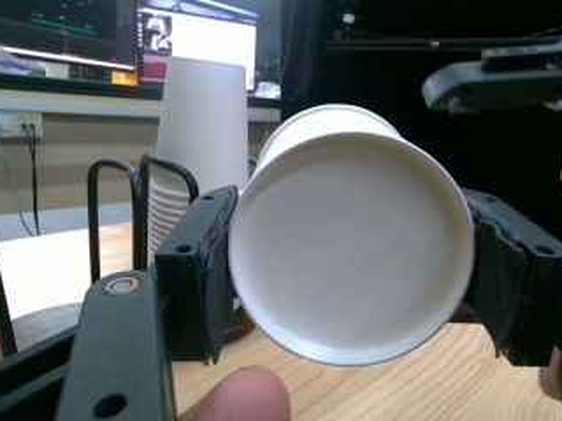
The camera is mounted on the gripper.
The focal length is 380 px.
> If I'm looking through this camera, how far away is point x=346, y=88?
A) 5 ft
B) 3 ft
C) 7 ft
A
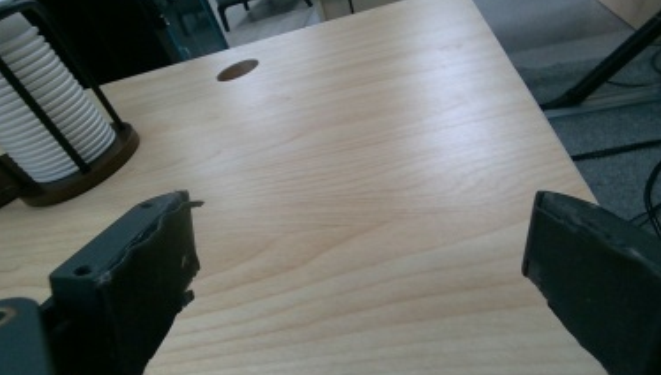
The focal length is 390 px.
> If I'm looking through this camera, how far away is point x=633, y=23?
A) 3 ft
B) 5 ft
B
